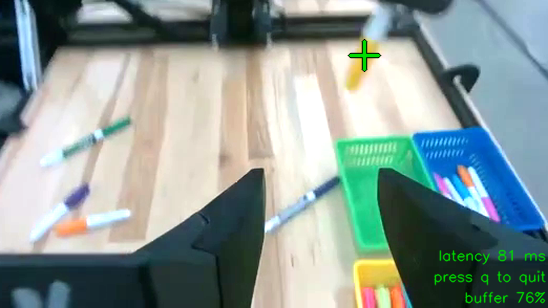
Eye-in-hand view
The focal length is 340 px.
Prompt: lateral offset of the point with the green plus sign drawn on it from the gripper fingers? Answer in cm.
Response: Approximately 3.9 cm right.

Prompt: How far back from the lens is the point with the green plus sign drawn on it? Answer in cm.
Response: Around 22.4 cm.

